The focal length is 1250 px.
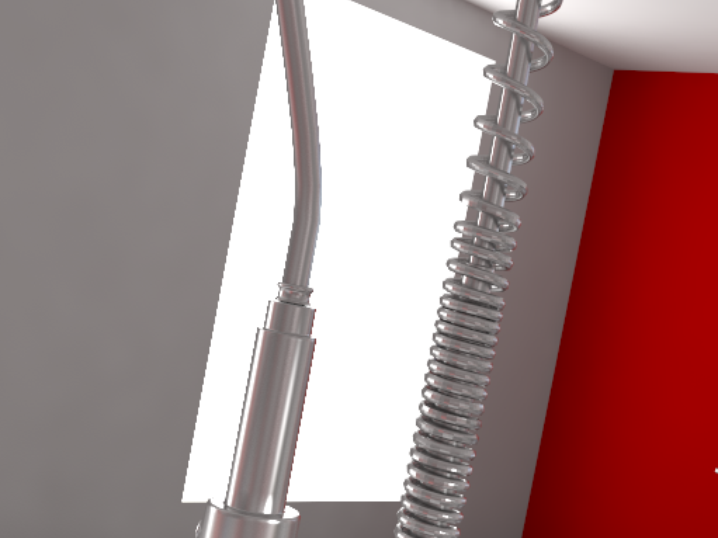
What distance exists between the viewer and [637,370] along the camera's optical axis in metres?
6.08

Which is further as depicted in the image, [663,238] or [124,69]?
[663,238]

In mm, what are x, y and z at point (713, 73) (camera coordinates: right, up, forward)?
(1726, 956, 6008)

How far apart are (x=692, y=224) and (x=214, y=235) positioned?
7.95 ft

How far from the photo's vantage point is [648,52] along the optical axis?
5.88 m

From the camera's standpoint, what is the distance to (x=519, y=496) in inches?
252

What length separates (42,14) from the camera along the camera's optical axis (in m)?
4.33

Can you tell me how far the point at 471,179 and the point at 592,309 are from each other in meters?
1.04

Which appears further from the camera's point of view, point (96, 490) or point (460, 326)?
point (96, 490)

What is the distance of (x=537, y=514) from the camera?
6.40 metres

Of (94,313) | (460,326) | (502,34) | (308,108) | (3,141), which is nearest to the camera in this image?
(308,108)

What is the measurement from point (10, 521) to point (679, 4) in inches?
125

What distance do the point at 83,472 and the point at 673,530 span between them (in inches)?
110

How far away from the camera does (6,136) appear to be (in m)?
4.30

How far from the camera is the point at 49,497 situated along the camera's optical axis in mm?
4564

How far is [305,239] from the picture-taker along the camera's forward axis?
1.81 feet

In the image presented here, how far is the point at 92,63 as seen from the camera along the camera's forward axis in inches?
176

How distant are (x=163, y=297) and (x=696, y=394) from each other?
2603mm

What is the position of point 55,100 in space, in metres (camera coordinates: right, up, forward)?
(-1.02, 0.56, 4.40)

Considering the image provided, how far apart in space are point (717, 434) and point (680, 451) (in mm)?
216

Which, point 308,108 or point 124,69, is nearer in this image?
point 308,108

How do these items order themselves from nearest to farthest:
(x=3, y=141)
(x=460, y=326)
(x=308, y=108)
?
(x=308, y=108)
(x=460, y=326)
(x=3, y=141)

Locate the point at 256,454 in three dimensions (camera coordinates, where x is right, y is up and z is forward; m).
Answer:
(-0.04, -0.08, 0.55)
